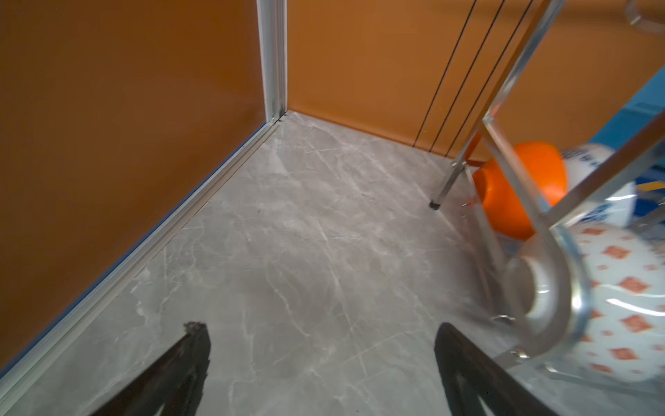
(1) closest to cam between pixel column 58, row 24 and pixel column 275, row 191?
Solution: Pixel column 58, row 24.
(2) How far back from pixel column 166, row 143 is pixel column 371, row 75 along the optical axis (meters)?
Solution: 0.148 meters.
(3) Which one is deeper in the image, pixel column 145, row 192 or pixel column 534, row 94?
Solution: Pixel column 534, row 94.
(4) Has pixel column 455, row 332 got more than 0.04 meters of space between it and the camera?
Solution: Yes.
(5) Compute the norm of the vector from pixel column 166, row 143 to pixel column 275, row 191. In meters, please.
Solution: 0.163 meters.
(6) Estimate the real-world distance between pixel column 534, row 94 and pixel column 145, row 192. In meters, please.
Solution: 0.639 meters.
